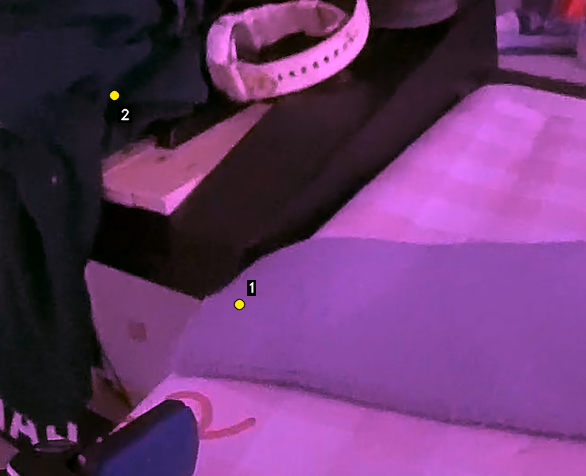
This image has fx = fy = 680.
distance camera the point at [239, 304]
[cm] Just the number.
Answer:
25.1
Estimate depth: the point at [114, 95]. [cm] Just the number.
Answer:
34.1
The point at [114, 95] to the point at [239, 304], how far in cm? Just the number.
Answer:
15.2
